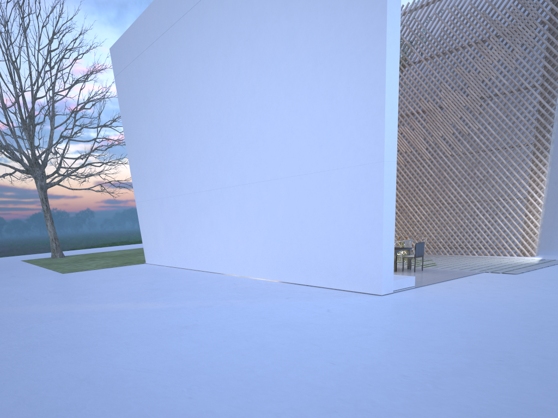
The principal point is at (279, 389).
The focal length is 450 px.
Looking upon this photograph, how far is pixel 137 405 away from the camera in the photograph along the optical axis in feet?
8.46

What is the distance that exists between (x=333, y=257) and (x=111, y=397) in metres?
3.75

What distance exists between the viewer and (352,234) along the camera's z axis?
17.2ft

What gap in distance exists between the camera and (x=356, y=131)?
4.82 meters

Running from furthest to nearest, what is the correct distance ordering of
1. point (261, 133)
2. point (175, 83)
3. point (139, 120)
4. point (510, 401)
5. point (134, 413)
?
point (139, 120) → point (175, 83) → point (261, 133) → point (134, 413) → point (510, 401)

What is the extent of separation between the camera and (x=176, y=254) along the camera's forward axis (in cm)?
939

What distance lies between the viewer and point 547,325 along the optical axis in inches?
140

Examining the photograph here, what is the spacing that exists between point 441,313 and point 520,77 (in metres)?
5.29

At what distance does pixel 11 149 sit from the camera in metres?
13.6

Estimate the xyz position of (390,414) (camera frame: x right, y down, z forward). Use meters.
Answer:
(0.56, 0.13, 2.25)

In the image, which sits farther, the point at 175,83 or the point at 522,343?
the point at 175,83

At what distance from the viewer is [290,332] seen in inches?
153

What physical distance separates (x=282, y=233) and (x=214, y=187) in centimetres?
199

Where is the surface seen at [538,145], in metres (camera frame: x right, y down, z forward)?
(3.99, -3.74, 6.88)

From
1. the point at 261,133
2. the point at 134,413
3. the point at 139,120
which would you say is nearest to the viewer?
the point at 134,413

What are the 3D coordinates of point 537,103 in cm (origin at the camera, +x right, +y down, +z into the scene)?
(388, -431, 675)

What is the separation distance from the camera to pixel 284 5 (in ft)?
16.9

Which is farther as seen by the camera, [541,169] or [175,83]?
[175,83]

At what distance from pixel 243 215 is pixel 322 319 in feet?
11.6

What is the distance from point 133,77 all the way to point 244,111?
416 cm

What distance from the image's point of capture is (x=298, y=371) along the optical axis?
2.94 m

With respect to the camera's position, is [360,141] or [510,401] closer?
[510,401]

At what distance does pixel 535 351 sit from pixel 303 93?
421cm
